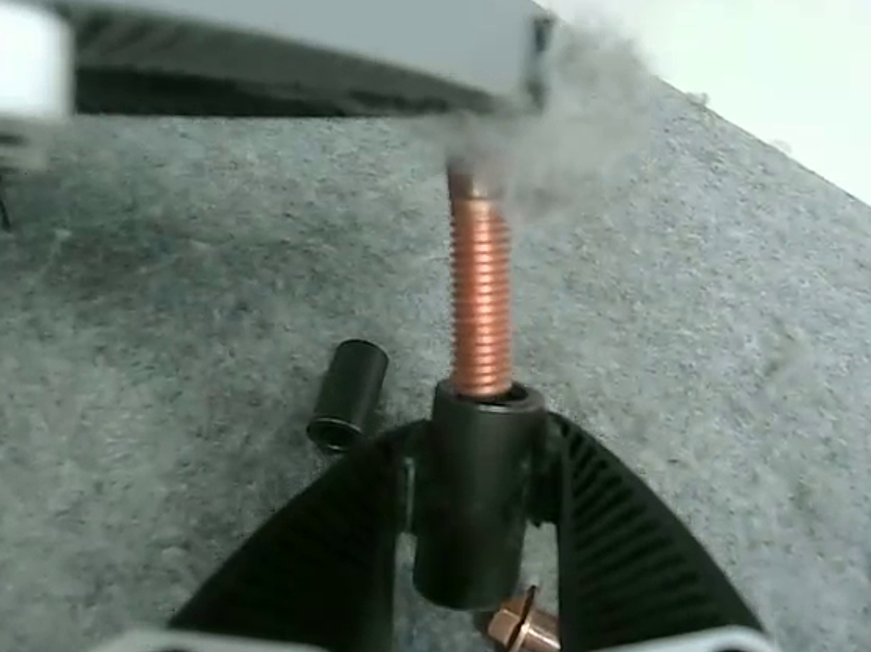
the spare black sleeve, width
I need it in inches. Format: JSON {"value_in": 0.7}
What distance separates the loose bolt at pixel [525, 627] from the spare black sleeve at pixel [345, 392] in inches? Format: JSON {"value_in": 3.3}
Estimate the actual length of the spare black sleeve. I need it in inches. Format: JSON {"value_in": 1.5}
